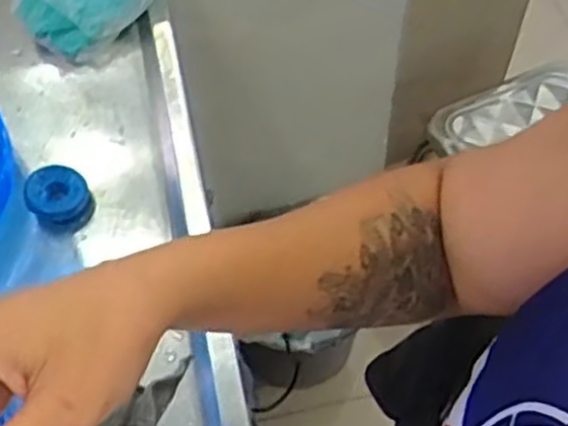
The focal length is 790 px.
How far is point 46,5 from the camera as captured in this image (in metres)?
0.774

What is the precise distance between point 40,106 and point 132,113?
91mm

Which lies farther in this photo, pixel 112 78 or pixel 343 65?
pixel 343 65

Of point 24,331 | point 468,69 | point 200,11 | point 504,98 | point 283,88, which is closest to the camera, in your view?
point 24,331

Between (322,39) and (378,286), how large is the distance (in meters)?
0.670

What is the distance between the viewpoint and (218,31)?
969 mm

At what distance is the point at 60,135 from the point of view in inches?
29.72

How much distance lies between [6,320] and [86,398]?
0.137ft

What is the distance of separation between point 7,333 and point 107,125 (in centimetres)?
49.0

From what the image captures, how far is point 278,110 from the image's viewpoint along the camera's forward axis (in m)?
1.095

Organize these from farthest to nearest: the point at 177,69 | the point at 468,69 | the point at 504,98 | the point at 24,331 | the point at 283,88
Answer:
the point at 468,69, the point at 504,98, the point at 283,88, the point at 177,69, the point at 24,331

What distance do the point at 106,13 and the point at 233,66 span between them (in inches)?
10.48

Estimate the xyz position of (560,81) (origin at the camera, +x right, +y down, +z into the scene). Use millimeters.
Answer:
(436, -207, 1237)

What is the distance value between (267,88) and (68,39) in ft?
1.100

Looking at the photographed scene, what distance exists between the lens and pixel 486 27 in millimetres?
1422

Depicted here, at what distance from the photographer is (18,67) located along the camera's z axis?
2.599 ft

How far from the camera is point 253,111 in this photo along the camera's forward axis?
3.560 feet

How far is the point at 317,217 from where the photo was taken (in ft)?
1.352

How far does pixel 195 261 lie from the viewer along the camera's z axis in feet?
1.167

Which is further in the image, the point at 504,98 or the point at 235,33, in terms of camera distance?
the point at 504,98

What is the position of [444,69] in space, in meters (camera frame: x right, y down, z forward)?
(0.300, -0.268, 1.470)

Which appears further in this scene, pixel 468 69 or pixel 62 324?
pixel 468 69

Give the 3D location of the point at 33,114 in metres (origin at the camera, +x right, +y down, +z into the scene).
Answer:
(-0.244, -0.095, 0.765)
